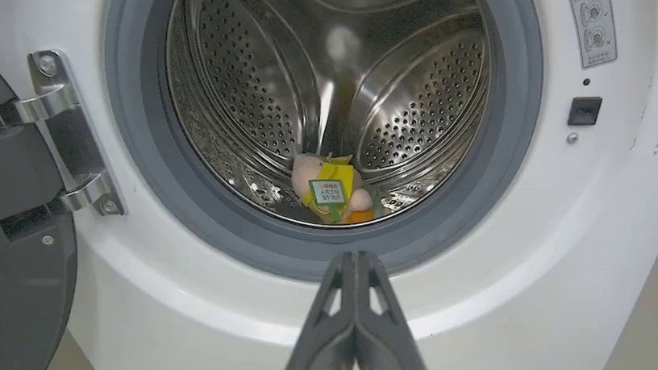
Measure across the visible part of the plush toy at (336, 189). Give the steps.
Physical span ≈ 10.3 cm
Endpoints: (293, 189), (367, 189)
Apparent span = 367 - 293 = 74 px
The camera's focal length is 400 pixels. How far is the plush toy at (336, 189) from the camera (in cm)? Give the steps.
Depth = focal length × physical span / apparent span = 400 × 10.3 / 74 = 55.7 cm
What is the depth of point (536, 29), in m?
0.28
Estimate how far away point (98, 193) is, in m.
0.34
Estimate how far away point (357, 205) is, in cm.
54.6
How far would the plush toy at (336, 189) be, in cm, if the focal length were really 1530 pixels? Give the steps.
Depth = focal length × physical span / apparent span = 1530 × 10.3 / 74 = 213.0 cm
